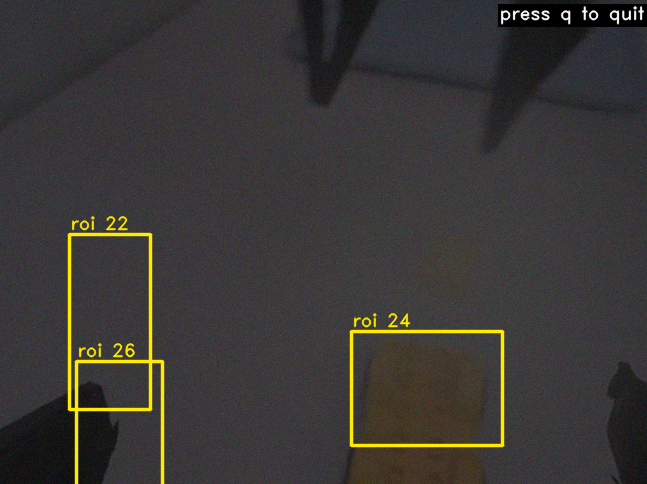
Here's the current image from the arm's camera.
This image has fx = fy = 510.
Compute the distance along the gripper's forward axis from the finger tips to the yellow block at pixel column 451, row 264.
About 20.3 cm.
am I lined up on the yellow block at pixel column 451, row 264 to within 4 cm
no
